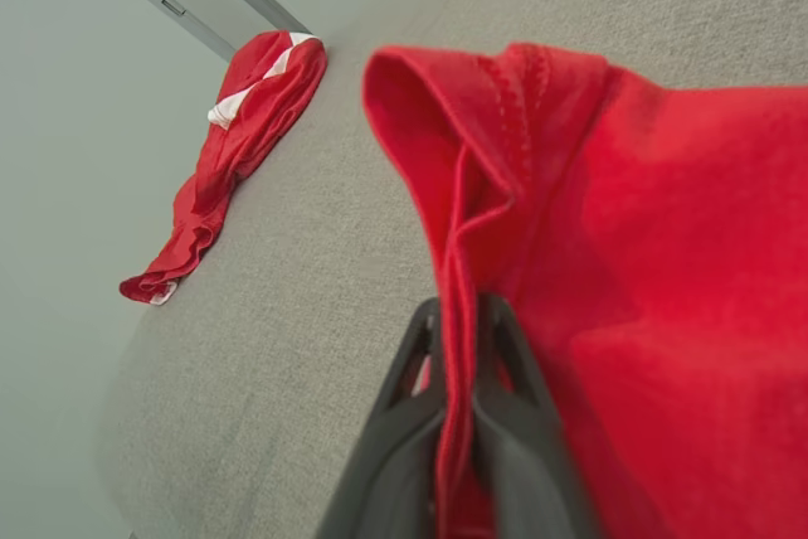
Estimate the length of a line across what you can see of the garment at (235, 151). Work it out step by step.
Real span ≈ 25.7 cm
Endpoints: (161, 302), (293, 33)
Span in the image = √((293 - 161)² + (302 - 33)²) = 300 px
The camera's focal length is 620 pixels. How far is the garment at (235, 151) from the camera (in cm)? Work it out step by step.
Distance from the camera = focal length · real span / span in the image = 620 · 25.7 / 300 = 53.1 cm
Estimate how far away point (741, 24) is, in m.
0.222
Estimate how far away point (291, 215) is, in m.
0.400
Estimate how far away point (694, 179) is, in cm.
15.4
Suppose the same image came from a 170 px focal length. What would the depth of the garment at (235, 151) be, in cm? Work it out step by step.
Distance from the camera = focal length · real span / span in the image = 170 · 25.7 / 300 = 14.6 cm
